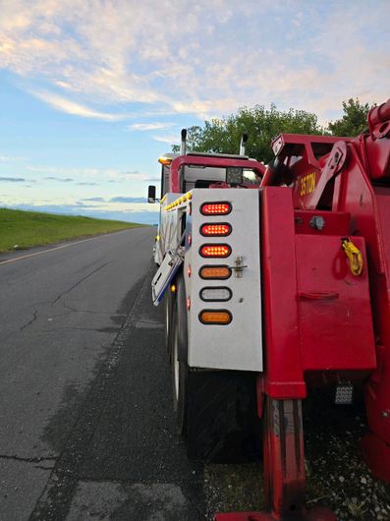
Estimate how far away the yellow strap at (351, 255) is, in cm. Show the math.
Endpoints: (346, 238), (359, 275)
Actual span: about 21.5 cm
Span in the image = sqrt((359 - 346)^2 + (275 - 238)^2) = 39 px
Focal length: about 400 px
Depth = focal length * actual span / span in the image = 400 * 21.5 / 39 = 220.5 cm
